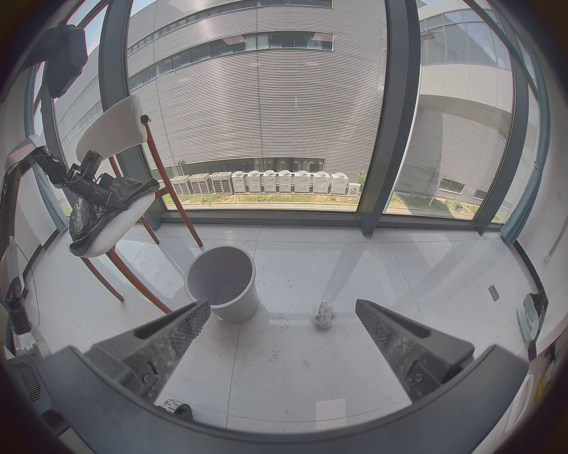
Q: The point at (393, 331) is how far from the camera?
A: 52 mm
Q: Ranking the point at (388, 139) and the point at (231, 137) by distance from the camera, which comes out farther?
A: the point at (231, 137)
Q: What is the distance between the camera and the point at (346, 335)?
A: 354 mm
